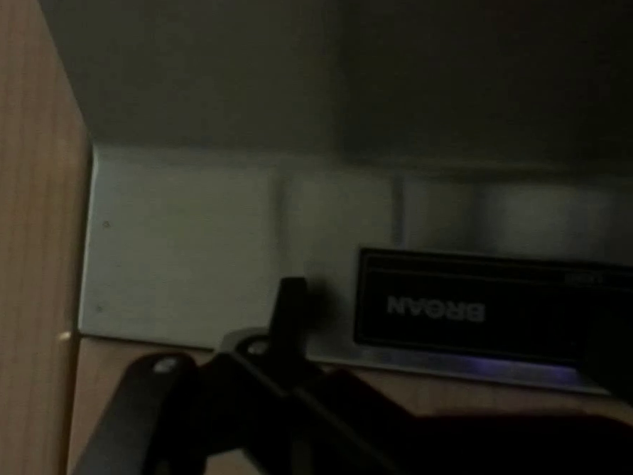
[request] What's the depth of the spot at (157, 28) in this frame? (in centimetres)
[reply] 13.6
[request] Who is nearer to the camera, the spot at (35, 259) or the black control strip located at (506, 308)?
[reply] black control strip located at (506, 308)
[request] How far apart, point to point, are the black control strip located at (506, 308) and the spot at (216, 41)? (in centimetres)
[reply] 11.0
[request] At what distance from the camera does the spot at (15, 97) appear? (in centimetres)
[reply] 20.5
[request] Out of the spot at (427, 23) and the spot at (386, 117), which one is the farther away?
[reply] spot at (386, 117)
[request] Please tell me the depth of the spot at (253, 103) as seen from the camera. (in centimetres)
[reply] 15.5
